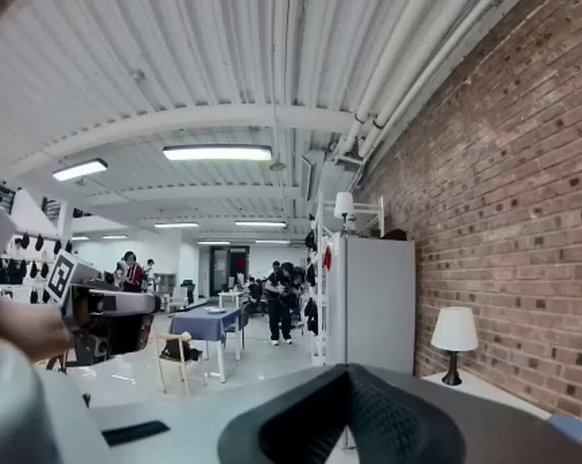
Prompt: How far from the camera would you say pixel <214, 206> is, in m?
Response: 4.66

Prompt: How far from the camera would you say pixel <360, 159> is, in m?
Response: 2.12

Prompt: How far from the camera would you say pixel <501, 168> is, in m?
Response: 0.59

Prompt: How far from the camera would you say pixel <231, 101> is, in m?
Response: 2.01

Prompt: How far from the camera would you say pixel <208, 389> is, in m?
Response: 1.90

Prompt: How far from the camera would you say pixel <493, 328> is, in m?
Response: 0.53

